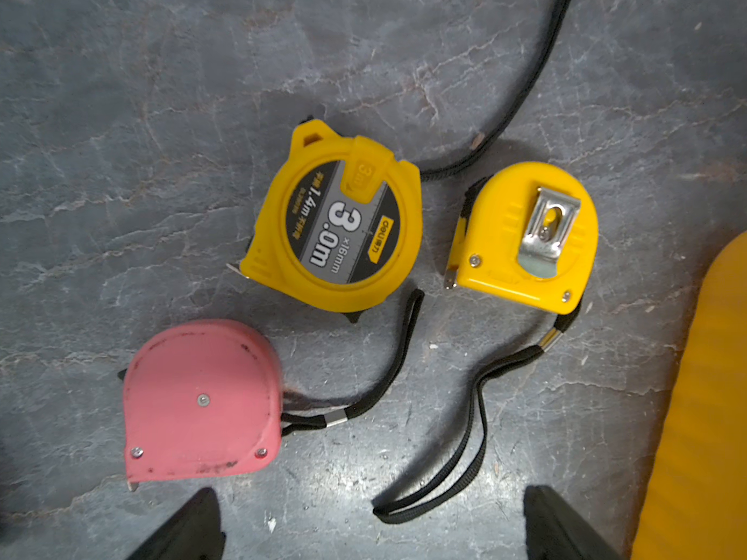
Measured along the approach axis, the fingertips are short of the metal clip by 3.1 inches.
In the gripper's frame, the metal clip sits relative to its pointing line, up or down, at 1.8 inches up.
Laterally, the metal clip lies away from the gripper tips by 2.5 inches to the right.
